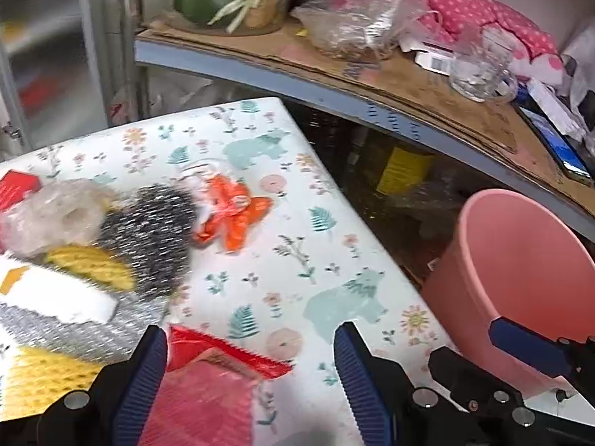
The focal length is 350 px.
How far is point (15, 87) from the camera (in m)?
0.647
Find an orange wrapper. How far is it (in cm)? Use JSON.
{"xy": [233, 214], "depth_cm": 22.9}
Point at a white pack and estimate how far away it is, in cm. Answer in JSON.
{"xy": [50, 294], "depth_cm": 18.7}
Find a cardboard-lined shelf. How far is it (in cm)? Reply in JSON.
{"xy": [399, 82], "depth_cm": 37.1}
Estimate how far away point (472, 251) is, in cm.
35.6
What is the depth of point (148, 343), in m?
0.105
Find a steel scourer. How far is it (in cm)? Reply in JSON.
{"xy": [150, 234], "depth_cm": 19.3}
